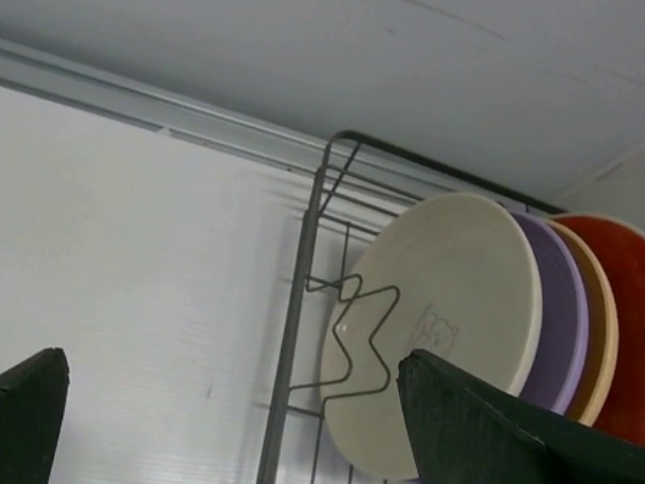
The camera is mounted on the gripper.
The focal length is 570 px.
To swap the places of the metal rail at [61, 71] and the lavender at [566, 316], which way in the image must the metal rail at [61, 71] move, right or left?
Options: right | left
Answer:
right
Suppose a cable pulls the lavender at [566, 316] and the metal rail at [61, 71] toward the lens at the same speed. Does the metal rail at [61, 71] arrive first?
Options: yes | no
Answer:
no
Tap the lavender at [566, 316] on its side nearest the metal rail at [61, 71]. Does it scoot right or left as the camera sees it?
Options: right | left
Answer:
right
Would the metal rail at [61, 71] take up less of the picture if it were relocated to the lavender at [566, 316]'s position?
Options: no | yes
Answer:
no
